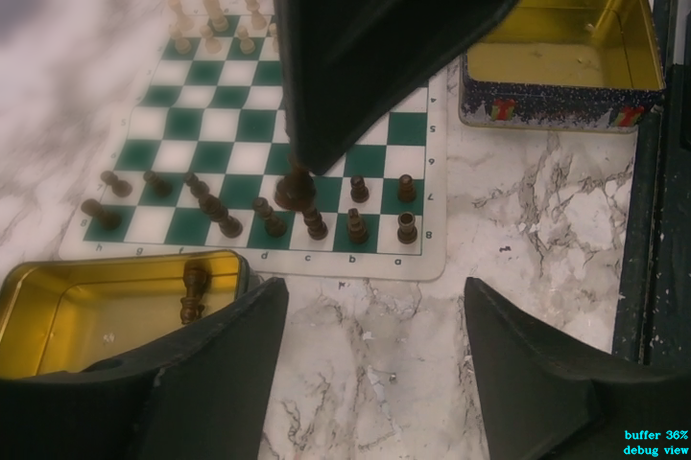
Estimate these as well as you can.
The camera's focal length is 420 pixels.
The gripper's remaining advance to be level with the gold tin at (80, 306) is 91 millimetres.
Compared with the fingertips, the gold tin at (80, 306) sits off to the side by 248 millimetres left.
